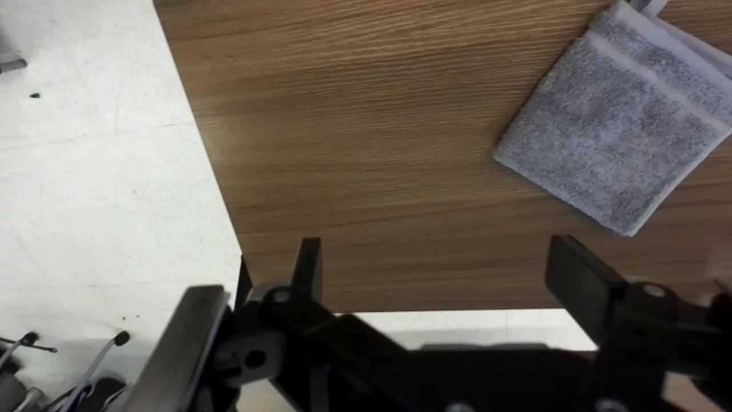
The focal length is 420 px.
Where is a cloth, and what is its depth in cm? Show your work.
Location: (612, 131)
Endpoints: (551, 68), (698, 164)
Span in the image = √((698 − 551)² + (164 − 68)²) = 176 px
True span ≈ 18.1 cm
Depth = focal length × true span ÷ span in the image = 420 × 18.1 ÷ 176 = 43.2 cm
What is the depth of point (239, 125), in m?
0.51
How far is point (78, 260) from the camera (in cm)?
175.8
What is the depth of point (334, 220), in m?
0.55
